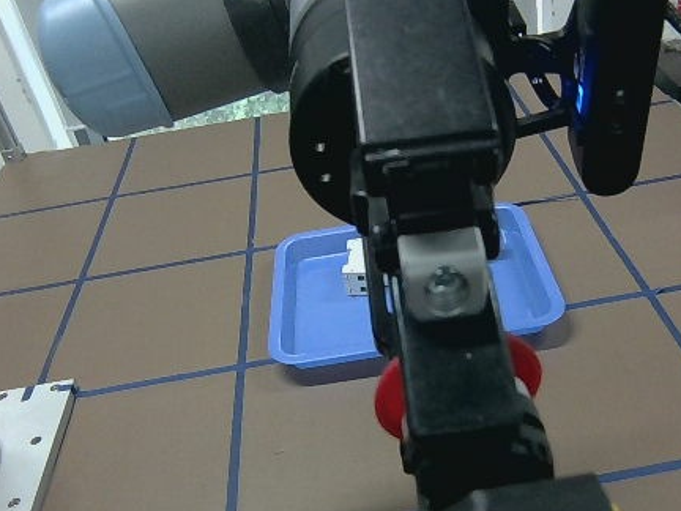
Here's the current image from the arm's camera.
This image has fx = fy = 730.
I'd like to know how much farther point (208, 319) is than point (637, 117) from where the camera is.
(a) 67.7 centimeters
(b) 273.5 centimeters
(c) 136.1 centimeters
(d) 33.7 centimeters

a

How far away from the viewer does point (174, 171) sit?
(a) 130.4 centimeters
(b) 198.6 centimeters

a

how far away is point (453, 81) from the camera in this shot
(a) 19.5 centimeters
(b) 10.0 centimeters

a

